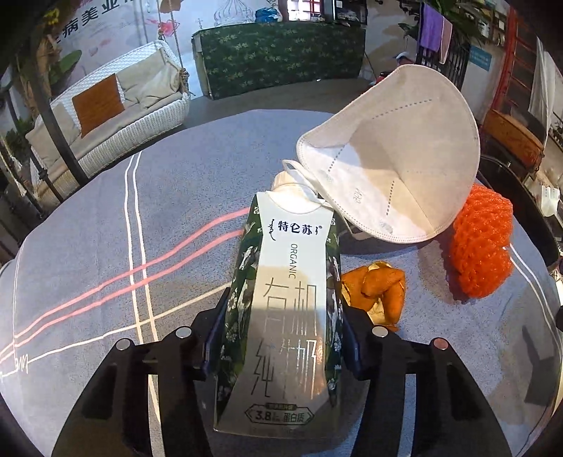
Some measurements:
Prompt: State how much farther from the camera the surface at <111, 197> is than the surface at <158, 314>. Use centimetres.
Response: 6.8 centimetres.

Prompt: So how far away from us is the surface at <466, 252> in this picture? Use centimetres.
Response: 9.8 centimetres.

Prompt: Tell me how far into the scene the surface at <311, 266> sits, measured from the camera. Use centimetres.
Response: 9.1 centimetres.

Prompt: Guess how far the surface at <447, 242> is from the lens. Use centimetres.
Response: 14.4 centimetres.

